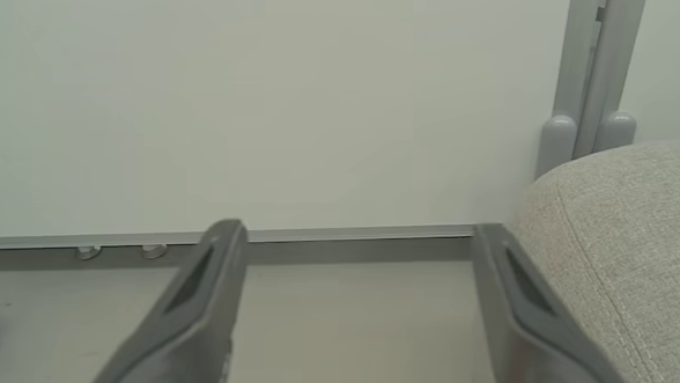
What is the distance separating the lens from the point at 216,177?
712 millimetres

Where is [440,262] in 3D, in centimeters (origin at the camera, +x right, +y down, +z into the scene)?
(13.8, 9.8, 77.4)

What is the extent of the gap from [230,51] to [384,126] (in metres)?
0.197

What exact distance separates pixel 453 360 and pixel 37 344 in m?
0.514

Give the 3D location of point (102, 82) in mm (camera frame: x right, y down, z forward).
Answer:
(-275, -126, 647)

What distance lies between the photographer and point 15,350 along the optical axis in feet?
2.284

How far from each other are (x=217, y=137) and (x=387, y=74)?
218mm

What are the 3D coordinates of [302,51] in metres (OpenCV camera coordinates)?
(-0.042, -0.156, 0.627)

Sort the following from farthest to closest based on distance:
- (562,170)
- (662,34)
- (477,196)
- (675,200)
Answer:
(477,196) → (662,34) → (562,170) → (675,200)

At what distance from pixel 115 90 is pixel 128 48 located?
0.187ft

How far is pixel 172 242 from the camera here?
76.8cm

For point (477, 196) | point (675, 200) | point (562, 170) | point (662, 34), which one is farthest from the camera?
point (477, 196)

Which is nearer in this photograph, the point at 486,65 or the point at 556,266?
the point at 556,266

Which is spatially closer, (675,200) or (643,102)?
(675,200)

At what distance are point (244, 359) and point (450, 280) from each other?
281 millimetres

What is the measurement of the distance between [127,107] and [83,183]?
13.1 cm

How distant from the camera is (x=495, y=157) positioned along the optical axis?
0.686 m

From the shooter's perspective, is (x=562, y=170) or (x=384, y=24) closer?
(x=562, y=170)

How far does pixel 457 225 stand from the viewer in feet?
2.421

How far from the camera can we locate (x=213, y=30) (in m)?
0.616

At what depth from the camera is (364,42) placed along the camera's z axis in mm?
620

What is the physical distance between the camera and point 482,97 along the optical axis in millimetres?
649

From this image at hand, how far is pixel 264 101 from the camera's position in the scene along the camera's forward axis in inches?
25.90
